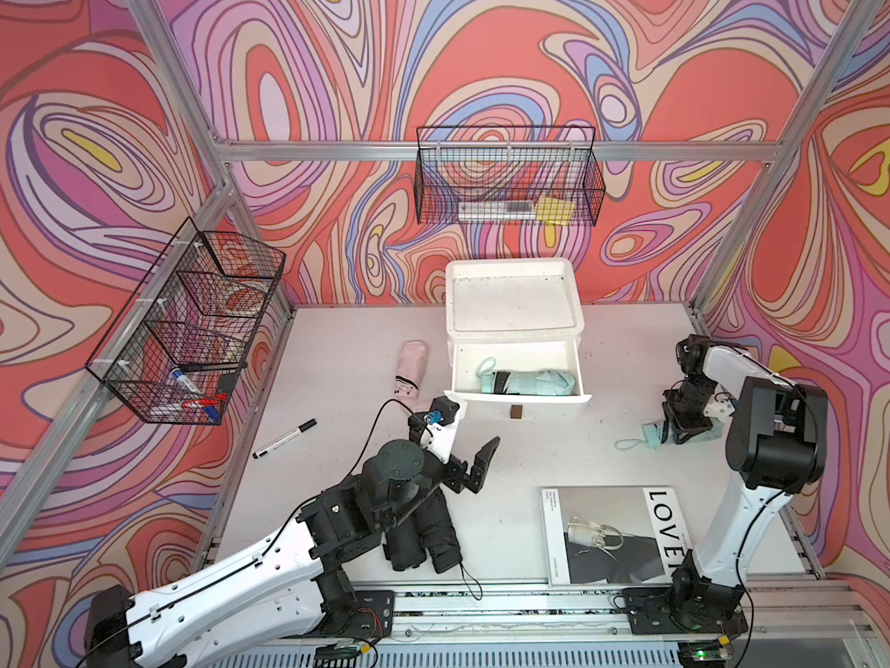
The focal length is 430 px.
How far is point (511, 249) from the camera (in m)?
1.137
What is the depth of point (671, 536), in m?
0.790
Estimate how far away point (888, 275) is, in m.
0.690
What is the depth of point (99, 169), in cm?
64.7
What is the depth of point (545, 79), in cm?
83.3
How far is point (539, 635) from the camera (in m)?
0.739
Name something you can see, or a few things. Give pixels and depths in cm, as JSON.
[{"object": "transparent box in basket", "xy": [472, 211], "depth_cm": 83.4}, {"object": "black white magazine", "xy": [593, 536], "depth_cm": 79.7}, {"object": "yellow item in basket", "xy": [551, 208], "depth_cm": 92.4}]
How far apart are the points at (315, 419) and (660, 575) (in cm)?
76.5
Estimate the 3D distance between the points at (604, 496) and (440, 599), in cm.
36.1
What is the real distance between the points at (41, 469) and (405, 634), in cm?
57.2
